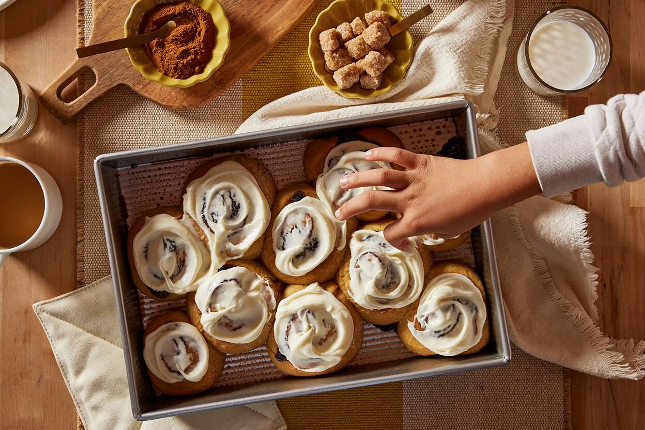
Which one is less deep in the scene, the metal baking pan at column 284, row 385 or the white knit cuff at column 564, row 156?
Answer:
white knit cuff
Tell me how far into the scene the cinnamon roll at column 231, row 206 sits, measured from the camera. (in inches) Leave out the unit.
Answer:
25.3
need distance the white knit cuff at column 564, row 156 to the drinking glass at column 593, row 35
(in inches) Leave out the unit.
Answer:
8.1
